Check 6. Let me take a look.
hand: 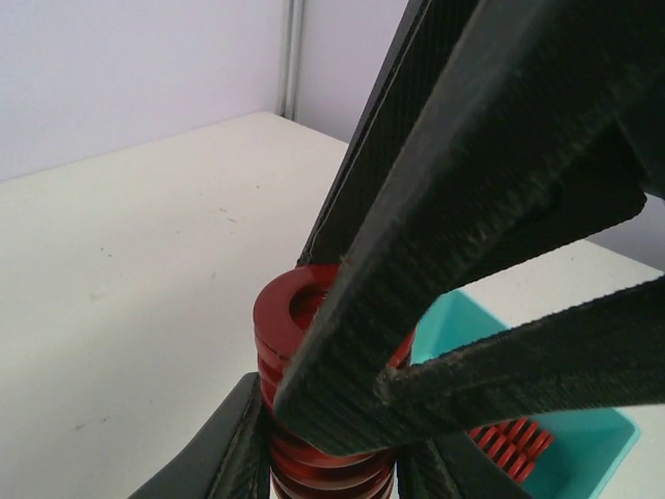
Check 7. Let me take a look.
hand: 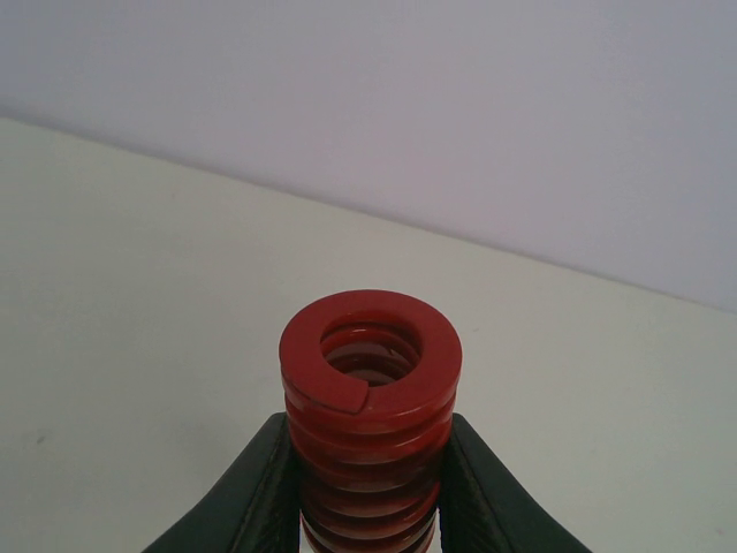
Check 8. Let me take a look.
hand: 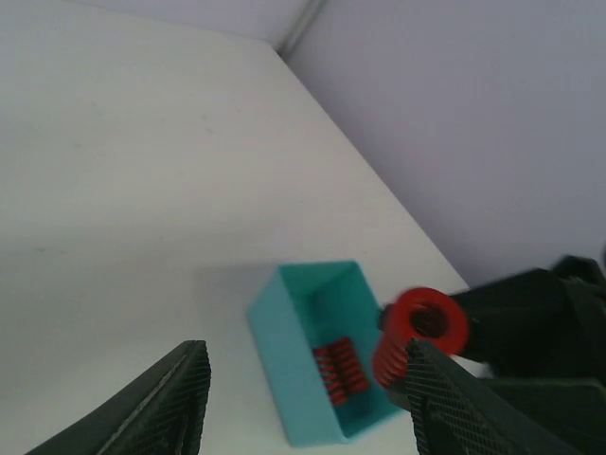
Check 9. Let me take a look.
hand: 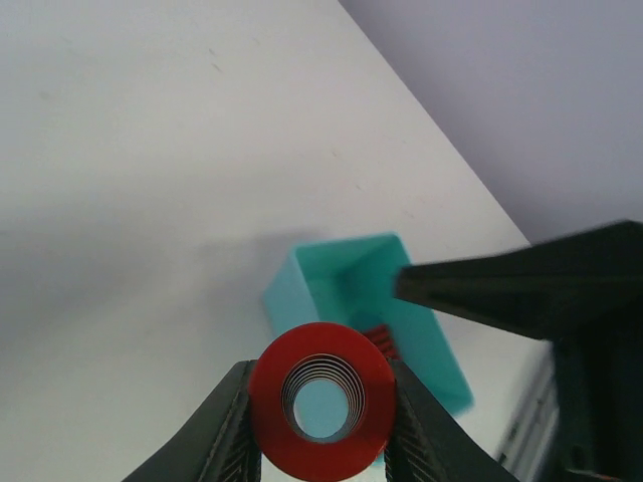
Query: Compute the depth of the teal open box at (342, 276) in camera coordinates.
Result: 35.6cm
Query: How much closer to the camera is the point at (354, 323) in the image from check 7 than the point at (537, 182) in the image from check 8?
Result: 48.8cm
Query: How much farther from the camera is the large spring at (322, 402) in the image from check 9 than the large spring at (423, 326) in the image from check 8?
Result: 11.8cm
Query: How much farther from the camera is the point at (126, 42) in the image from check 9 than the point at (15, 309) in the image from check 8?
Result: 11.1cm
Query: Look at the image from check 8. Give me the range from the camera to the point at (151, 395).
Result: 6.5cm
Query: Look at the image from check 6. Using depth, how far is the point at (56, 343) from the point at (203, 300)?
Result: 11.0cm
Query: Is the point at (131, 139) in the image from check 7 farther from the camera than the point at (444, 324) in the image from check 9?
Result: No
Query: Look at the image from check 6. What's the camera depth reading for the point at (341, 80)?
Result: 70.0cm
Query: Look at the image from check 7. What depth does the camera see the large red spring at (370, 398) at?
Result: 6.9cm
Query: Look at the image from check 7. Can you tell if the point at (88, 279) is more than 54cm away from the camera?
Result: No
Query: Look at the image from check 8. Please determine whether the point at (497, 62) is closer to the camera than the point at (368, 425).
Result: No
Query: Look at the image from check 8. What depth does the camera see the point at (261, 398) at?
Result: 31.0cm
